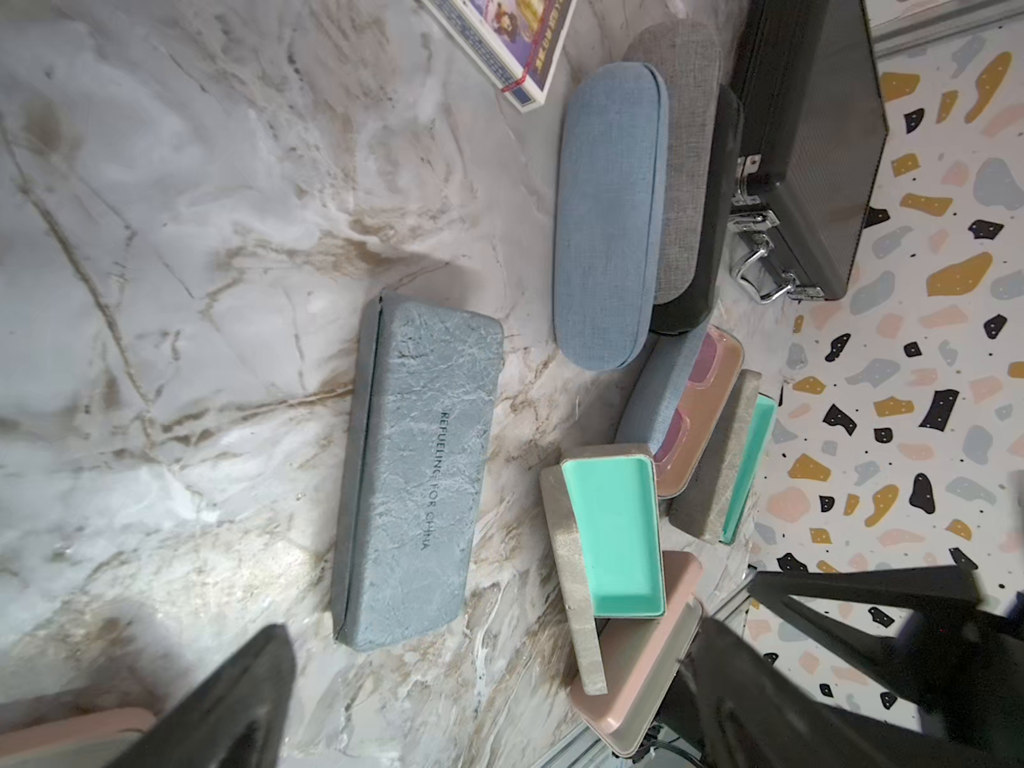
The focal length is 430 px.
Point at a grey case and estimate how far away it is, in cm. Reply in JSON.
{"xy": [431, 350], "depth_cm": 19.6}
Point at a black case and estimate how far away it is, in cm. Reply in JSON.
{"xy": [806, 84], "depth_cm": 33.9}
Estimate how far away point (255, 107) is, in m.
0.162
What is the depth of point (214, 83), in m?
0.153
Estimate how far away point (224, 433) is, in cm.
17.7
